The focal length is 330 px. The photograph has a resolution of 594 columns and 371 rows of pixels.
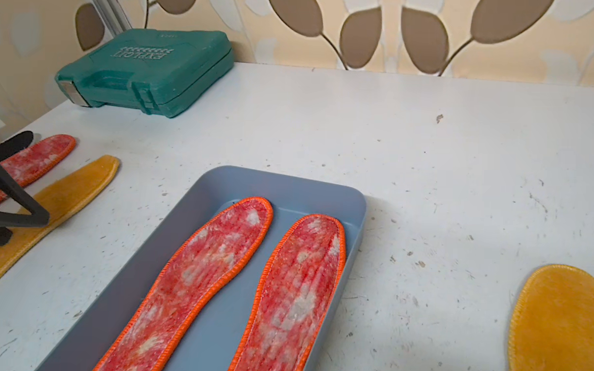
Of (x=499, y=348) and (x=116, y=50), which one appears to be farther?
(x=116, y=50)

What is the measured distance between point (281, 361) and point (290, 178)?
0.167m

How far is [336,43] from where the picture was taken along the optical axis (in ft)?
1.937

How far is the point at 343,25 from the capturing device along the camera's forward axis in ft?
1.856

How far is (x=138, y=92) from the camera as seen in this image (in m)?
0.558

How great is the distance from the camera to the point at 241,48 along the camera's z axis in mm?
692

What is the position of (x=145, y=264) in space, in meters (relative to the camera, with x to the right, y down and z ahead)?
(-0.140, 0.071, 0.322)

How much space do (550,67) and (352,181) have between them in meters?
0.329

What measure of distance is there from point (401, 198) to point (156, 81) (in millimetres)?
407

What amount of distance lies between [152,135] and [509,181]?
50.2 centimetres

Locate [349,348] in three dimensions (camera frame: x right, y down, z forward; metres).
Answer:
(0.042, 0.120, 0.245)

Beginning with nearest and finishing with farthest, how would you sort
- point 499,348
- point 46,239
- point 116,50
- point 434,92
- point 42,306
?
point 499,348 < point 42,306 < point 46,239 < point 434,92 < point 116,50

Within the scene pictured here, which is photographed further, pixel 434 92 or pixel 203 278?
pixel 434 92

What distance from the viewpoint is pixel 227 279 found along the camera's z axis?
0.305 m

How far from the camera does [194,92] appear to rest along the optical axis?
23.40 inches

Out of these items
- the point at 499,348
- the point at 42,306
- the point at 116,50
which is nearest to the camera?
the point at 499,348

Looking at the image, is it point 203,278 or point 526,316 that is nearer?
point 526,316

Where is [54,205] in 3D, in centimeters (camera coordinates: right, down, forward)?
(-30.1, 2.7, 45.3)

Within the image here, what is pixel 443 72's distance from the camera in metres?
0.519

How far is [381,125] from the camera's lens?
453mm

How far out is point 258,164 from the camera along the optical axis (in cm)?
44.2

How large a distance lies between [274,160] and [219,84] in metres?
0.264

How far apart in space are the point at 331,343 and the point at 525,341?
0.145 m
